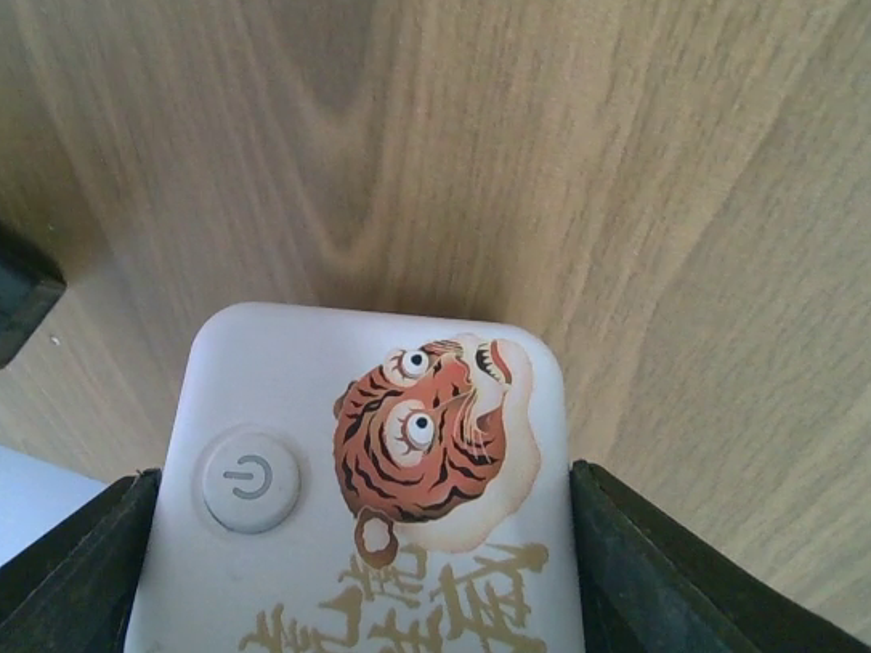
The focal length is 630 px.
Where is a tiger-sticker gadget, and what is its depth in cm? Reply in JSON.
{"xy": [374, 485], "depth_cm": 7.8}
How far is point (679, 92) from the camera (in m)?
0.078
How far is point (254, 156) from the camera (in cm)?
11.0
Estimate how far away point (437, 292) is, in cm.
11.7
